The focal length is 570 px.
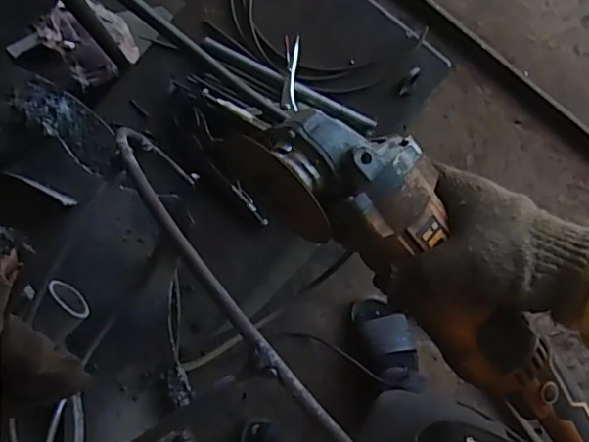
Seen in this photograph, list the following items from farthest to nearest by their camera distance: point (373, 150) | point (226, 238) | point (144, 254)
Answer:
point (226, 238)
point (144, 254)
point (373, 150)

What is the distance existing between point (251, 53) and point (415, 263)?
46.5cm

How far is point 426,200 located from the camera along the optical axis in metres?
0.355

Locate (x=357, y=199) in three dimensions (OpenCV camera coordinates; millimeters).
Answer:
(37, -12, 340)

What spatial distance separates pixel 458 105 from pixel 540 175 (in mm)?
225

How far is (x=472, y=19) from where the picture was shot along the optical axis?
1233 millimetres

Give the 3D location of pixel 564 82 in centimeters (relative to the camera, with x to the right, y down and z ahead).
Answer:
(56.9, -29.2, 121.2)

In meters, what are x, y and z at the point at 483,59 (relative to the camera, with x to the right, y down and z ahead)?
(0.394, -0.337, 1.196)

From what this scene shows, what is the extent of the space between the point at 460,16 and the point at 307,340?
773mm

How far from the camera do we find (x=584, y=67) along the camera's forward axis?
1.211 meters

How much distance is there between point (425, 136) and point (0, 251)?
3.620ft

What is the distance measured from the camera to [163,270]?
15.59 inches

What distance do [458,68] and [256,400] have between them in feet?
2.702

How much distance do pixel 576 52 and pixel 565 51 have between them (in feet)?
0.079

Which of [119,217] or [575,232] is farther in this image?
[119,217]

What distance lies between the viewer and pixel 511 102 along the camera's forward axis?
1.205 meters

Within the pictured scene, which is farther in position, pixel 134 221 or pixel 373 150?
pixel 134 221

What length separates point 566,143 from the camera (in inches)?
46.44

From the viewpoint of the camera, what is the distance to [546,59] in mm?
1220

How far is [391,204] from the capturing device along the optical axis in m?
0.345

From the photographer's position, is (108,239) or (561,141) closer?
(108,239)

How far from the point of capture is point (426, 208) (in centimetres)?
35.7

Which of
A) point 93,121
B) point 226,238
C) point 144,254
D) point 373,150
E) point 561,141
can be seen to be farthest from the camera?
point 561,141
